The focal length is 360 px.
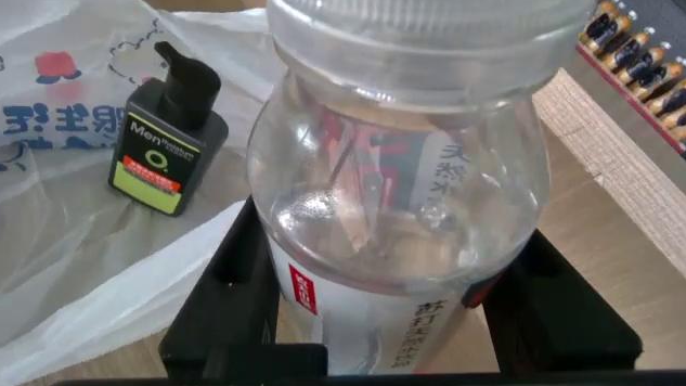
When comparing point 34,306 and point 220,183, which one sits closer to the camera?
point 34,306

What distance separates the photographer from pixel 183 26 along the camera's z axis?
0.851 ft

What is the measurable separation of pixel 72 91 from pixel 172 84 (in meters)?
0.118

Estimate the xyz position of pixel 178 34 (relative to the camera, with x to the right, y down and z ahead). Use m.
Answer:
(-0.124, -0.119, 0.262)

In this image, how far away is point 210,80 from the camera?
0.745ft

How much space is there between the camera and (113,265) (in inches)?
9.76

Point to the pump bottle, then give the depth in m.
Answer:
(164, 144), 0.241 m

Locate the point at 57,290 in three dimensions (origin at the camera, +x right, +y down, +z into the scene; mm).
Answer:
(-183, 62, 223)

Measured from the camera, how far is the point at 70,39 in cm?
25.9

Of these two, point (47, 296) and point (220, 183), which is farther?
point (220, 183)

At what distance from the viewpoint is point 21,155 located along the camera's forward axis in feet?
0.826

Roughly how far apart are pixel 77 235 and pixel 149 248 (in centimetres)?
4.7

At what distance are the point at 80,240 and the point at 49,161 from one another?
0.227ft

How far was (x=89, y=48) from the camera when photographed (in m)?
0.265

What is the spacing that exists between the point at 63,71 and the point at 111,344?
0.204 meters

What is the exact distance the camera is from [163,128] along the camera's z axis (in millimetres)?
232

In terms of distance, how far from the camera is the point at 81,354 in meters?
0.204
